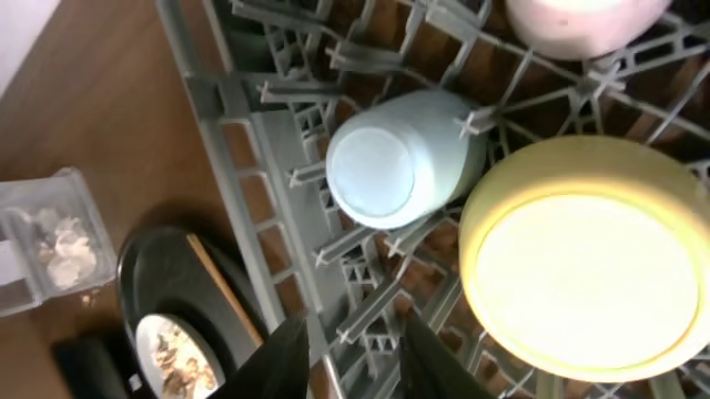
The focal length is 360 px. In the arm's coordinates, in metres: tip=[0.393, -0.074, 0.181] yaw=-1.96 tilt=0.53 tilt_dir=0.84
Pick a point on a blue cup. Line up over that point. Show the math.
Blue cup: pixel (387, 166)
Where the gripper would land: (457, 217)
Offset right in the image ≈ -0.026 m
Offset up in the image ≈ 0.029 m
Image right, in the arm's axes = (cos(yaw), sin(yaw)) = (cos(-1.96), sin(-1.96)) = (-0.379, -0.925)
Image up, in the arm's axes = (-sin(yaw), cos(yaw)) = (0.925, -0.379)
Move = offset right × image right + offset up × image up = -0.026 × (-0.379, -0.925) + 0.029 × (0.925, -0.379) = (0.037, 0.013) m
Target = tip + move = (0.393, -0.074) + (0.037, 0.013) = (0.430, -0.061) m
Distance to move = √(0.037² + 0.013²) = 0.039 m
Lined up to begin with (within 0.02 m)? 0.039 ≥ 0.02, so no
